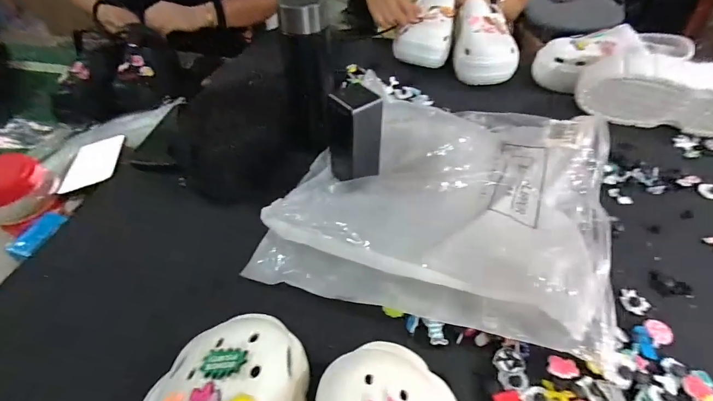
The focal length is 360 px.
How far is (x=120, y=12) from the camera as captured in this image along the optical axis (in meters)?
0.950

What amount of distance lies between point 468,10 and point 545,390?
63.1 cm

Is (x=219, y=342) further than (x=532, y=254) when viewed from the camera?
No

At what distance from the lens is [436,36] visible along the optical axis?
2.173ft

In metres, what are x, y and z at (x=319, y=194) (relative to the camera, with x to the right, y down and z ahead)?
(-0.048, -0.007, 0.471)

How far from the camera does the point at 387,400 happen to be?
248 millimetres

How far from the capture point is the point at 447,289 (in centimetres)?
37.0

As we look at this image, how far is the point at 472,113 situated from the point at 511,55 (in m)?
0.225

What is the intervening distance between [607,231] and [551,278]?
7.0 cm

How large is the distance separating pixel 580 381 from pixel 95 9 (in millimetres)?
1311

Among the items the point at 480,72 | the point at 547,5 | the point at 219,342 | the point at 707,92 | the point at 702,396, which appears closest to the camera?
the point at 219,342

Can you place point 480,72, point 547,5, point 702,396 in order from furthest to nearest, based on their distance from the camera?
1. point 547,5
2. point 480,72
3. point 702,396

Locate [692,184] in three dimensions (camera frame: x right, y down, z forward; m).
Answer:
(0.453, -0.022, 0.492)

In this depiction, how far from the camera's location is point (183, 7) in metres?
0.854

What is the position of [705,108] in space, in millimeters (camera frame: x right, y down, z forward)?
(521, -137, 546)

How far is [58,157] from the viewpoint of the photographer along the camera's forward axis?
23.47 inches

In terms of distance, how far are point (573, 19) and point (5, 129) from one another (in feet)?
7.104

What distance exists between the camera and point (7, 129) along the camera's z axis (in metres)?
0.689

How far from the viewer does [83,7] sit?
3.226ft

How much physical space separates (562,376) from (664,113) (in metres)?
0.485

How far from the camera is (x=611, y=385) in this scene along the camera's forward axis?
32.1 cm

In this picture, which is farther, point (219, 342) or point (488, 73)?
point (488, 73)

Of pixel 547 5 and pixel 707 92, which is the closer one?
pixel 707 92
